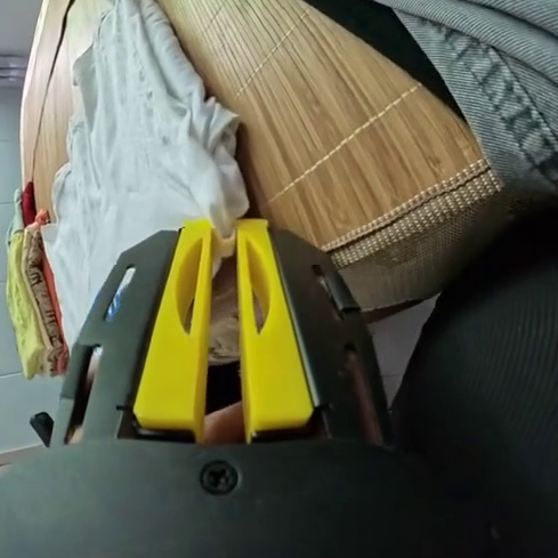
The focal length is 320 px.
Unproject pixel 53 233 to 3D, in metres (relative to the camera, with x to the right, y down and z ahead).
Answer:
(-0.452, -0.082, 0.531)

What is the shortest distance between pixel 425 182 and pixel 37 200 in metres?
1.196

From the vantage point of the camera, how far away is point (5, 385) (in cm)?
131.0

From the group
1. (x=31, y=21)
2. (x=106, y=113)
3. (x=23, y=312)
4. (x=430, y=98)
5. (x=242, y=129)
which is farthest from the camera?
(x=31, y=21)

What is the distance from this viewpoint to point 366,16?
96 mm

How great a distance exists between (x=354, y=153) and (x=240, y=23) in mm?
113

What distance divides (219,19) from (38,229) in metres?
0.797

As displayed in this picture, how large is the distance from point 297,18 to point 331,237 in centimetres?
10.7

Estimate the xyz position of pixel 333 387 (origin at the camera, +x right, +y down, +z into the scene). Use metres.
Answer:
(0.013, 0.024, 0.070)

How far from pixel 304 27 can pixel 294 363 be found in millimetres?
144

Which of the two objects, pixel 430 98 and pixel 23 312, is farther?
pixel 23 312

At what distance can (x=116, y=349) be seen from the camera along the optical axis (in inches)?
2.71

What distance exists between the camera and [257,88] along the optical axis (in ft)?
0.486

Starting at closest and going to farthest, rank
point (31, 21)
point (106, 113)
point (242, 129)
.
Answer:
1. point (242, 129)
2. point (106, 113)
3. point (31, 21)

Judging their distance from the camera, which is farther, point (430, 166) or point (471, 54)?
point (430, 166)

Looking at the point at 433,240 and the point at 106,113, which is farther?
the point at 106,113

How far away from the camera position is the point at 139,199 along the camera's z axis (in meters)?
0.245

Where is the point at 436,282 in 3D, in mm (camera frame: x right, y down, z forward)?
(86, 4, 166)

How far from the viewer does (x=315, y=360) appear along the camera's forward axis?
0.244ft

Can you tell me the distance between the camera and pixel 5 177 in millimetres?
1532

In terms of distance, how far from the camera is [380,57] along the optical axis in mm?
101

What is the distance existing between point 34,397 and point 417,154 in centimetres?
205.9

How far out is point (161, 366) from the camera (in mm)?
69
